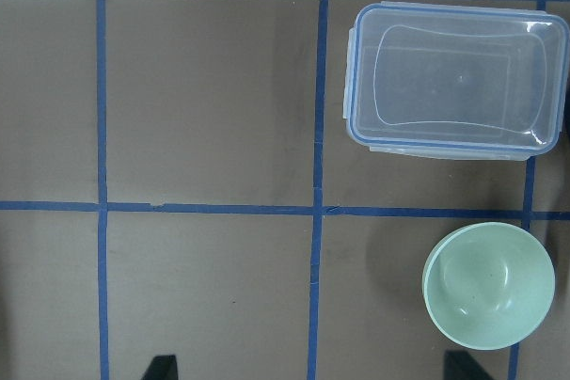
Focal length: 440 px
- If the arm reached for the image centre instead of the green bowl at column 487, row 276, which way would it need to shift to reach the green bowl at column 487, row 276, left or right? Return JSON.
- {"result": "right"}
- Suppose the container at column 448, row 82 gets bumped leftward in the photo. Does that move it toward the centre? Return JSON.
- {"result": "yes"}
